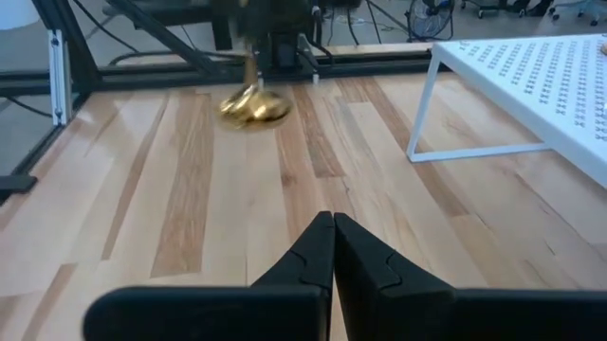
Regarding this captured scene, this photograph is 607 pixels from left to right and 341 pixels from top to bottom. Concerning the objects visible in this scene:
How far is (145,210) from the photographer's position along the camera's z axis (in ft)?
1.119

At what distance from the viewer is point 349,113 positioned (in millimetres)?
506

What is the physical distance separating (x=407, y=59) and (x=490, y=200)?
1.311 feet

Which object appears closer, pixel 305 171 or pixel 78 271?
pixel 78 271

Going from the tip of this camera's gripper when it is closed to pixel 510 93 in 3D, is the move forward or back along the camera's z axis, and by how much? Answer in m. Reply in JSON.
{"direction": "forward", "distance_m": 0.124}

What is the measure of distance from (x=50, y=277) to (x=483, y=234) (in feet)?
1.383

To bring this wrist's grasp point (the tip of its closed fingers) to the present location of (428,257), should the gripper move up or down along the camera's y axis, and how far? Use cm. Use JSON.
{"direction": "down", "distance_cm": 6.3}

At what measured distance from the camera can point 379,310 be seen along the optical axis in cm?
5.7

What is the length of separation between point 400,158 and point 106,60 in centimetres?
57.1

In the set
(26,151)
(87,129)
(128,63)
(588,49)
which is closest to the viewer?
(588,49)

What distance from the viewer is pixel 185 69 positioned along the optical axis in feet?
1.928

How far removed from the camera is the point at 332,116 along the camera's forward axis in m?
0.498

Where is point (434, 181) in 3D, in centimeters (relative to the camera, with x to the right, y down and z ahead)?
(16.2, 1.0, 38.3)

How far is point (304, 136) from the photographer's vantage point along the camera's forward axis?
0.453m

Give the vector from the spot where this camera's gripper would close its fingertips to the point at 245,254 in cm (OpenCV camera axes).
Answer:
(-6.8, 6.1, 19.1)

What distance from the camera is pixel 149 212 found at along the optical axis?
13.34 inches

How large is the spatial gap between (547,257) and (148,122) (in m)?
0.540

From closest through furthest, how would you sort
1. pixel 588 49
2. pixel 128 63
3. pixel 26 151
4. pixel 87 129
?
pixel 588 49 < pixel 26 151 < pixel 87 129 < pixel 128 63

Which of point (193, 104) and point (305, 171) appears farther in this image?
point (193, 104)

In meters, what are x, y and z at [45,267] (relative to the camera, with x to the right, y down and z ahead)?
(-0.241, 0.088, 0.285)

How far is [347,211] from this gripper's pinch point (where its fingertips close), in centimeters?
23.9

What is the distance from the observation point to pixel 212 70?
1.870ft

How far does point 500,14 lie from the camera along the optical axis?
12.703ft

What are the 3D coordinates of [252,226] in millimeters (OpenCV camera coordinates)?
(-54, 57, 326)

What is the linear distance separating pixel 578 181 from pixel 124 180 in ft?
1.858

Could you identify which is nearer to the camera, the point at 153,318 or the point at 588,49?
the point at 153,318

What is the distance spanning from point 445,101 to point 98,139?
56.0cm
